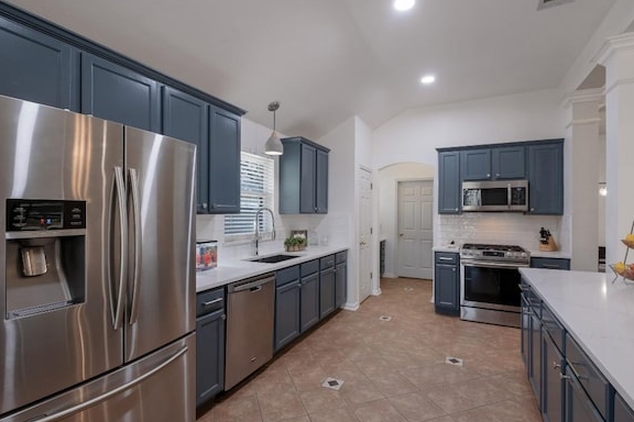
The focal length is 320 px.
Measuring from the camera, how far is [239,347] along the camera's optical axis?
249 centimetres

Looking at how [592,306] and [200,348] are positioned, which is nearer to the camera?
[592,306]

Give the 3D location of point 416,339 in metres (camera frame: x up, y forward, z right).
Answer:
(-1.44, 3.59, 1.11)

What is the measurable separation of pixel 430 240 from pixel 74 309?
6.22 metres

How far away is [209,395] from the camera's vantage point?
7.30 ft

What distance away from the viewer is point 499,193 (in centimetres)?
440

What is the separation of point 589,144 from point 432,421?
380 cm

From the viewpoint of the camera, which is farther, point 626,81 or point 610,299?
point 626,81

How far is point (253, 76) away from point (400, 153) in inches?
118

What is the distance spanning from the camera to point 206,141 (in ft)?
8.68

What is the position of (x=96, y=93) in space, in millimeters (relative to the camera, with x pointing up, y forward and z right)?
(669, 1852, -1259)

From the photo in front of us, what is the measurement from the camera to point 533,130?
457cm

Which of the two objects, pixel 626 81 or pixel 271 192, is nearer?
pixel 626 81

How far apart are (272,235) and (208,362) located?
6.87 ft

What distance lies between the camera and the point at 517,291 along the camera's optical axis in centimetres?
396

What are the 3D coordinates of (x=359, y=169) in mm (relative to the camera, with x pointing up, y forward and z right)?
(619, 4847, 638)

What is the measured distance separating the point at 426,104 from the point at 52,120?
4947mm

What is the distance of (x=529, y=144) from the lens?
170 inches

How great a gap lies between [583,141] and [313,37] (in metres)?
3.51

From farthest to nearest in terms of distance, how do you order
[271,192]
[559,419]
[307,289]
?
[271,192] → [307,289] → [559,419]

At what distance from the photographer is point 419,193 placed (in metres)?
6.67

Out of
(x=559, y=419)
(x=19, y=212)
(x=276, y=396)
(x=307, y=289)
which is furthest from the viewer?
(x=307, y=289)

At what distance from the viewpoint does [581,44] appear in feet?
11.0
